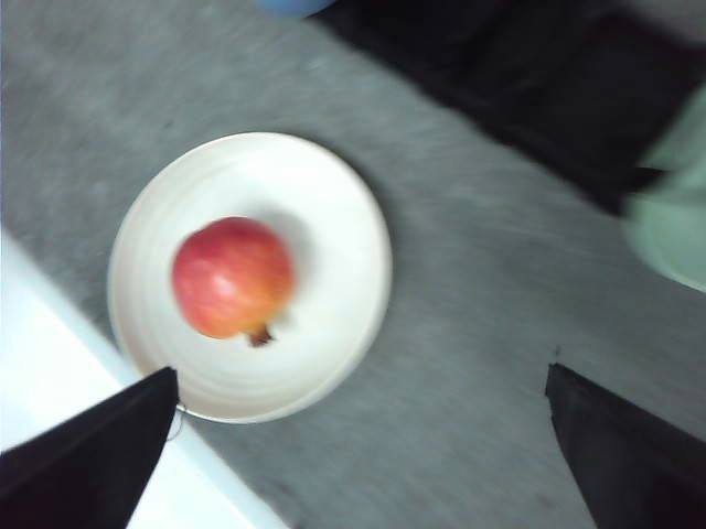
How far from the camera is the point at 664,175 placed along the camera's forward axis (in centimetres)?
30.0

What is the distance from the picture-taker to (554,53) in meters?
0.33

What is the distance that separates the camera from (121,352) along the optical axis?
1.244 ft

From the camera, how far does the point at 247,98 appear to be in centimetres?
38.6

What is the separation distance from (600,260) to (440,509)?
19.3 cm

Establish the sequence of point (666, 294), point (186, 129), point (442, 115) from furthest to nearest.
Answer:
point (186, 129), point (442, 115), point (666, 294)

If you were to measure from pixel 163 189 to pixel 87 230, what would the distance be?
0.274 ft

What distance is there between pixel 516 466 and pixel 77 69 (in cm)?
45.5

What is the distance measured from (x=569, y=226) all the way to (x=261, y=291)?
20.5 centimetres

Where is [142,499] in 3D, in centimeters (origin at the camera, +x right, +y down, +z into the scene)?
(-4.3, 4.6, 9.7)

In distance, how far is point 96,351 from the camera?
0.38m

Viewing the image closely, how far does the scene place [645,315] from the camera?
0.32m

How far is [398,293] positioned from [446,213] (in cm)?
6.6

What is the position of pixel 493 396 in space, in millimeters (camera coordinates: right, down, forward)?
(86, 88, 329)

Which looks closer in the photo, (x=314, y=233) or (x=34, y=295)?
(x=314, y=233)

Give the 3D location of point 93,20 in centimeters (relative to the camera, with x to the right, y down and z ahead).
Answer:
(-22.6, -20.4, 42.0)

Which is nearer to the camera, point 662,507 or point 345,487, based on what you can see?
point 662,507

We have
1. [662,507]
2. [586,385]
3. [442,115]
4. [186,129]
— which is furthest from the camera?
[186,129]

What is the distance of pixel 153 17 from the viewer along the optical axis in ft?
1.34

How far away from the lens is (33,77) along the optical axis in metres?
0.42

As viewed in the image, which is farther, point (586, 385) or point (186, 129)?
point (186, 129)

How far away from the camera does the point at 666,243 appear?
269 mm

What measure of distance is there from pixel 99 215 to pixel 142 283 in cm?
7.7
